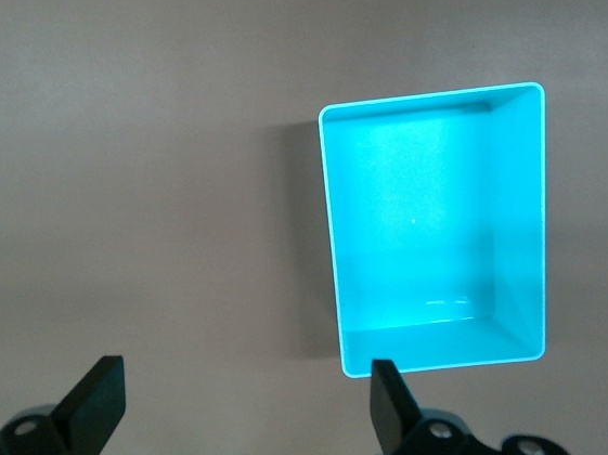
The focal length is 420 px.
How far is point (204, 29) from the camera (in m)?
0.53
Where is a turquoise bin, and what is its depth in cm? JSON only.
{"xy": [436, 180], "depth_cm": 55.3}
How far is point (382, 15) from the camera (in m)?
0.52
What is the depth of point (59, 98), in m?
0.55
